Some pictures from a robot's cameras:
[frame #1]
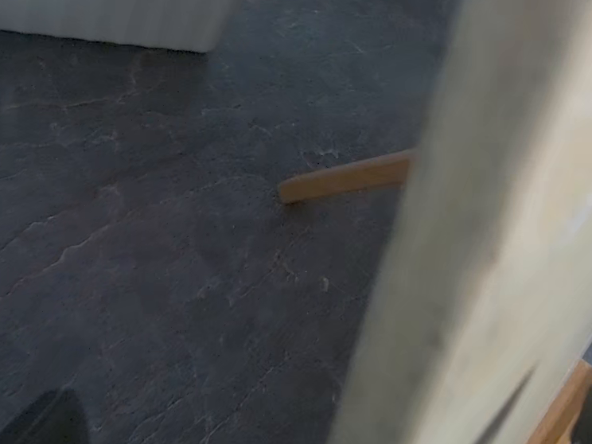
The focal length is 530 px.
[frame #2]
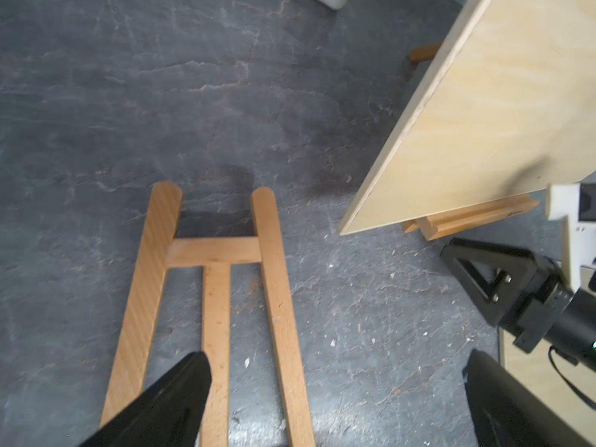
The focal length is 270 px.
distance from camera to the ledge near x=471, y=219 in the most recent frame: 261 mm
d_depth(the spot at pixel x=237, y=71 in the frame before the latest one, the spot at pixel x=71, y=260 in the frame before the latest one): 115 mm
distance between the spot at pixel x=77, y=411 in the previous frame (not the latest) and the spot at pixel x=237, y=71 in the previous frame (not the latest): 342 mm
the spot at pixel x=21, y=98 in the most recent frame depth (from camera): 212 mm
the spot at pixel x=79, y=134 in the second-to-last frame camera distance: 332 mm
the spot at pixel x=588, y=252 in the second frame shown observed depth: 191 mm
